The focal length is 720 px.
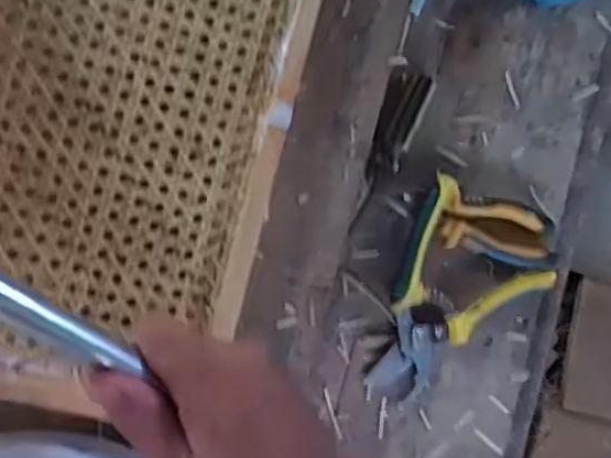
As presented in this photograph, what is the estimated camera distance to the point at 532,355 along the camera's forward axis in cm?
67.8

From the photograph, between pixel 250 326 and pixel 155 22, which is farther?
pixel 250 326

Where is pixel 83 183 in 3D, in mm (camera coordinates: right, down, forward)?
(-149, -30, 466)

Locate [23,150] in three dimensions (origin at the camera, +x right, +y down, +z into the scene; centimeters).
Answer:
(-18.5, -5.1, 45.2)

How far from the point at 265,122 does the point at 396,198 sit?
0.542ft

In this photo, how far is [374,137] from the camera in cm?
59.9

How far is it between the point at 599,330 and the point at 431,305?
0.980 metres

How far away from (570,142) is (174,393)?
18.41 inches

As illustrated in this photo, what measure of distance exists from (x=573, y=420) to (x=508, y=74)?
1.109m

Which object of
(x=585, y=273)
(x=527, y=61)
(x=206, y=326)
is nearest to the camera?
(x=206, y=326)

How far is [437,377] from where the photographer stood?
649 millimetres

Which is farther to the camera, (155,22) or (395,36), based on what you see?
(395,36)

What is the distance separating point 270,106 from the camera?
497 millimetres

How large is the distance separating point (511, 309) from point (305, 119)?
10.71 inches

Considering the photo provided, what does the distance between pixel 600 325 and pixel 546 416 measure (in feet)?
0.741

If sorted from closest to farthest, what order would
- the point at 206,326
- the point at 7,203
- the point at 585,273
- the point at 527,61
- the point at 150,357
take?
the point at 150,357 < the point at 7,203 < the point at 206,326 < the point at 527,61 < the point at 585,273

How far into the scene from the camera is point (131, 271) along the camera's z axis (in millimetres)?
481

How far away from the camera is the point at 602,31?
648mm

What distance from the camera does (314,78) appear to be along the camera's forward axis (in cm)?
52.0

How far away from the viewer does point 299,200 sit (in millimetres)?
531

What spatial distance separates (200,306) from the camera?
498 mm

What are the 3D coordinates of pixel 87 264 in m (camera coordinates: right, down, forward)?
(-0.147, 0.024, 0.470)

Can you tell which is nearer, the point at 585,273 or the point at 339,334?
the point at 339,334
